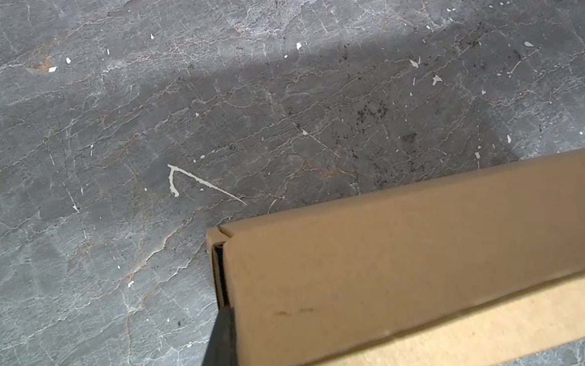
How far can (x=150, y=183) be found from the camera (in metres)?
0.25

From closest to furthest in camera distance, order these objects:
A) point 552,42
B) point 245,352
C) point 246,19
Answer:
point 245,352 → point 246,19 → point 552,42

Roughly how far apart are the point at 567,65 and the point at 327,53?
245 mm

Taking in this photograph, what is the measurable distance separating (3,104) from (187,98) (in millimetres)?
149

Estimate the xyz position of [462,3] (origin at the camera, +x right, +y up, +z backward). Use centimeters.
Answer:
(17.0, 17.3, -35.0)

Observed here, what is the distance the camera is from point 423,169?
0.31 meters

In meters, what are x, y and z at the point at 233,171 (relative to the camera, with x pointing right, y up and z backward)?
(-0.050, 0.010, -0.271)

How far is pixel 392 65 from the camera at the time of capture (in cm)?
32.1

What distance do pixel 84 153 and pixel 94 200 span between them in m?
0.04

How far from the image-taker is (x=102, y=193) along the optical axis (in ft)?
0.80

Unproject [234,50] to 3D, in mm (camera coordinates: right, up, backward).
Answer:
(-53, 113, -286)

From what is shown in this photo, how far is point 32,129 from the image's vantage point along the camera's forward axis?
0.24 m

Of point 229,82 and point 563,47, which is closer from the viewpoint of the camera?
point 229,82

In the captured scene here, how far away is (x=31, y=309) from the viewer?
22.4cm

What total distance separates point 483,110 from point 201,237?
0.28 metres

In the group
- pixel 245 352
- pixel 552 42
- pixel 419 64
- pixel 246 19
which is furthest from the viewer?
pixel 552 42

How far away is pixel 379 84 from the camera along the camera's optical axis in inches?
12.37

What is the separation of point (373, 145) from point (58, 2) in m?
0.30

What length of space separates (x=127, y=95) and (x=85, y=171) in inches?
2.63

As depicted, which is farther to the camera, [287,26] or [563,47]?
[563,47]

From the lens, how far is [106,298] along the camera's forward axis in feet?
0.78

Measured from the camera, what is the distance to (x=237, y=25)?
0.29 metres

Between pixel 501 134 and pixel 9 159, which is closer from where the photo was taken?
pixel 9 159
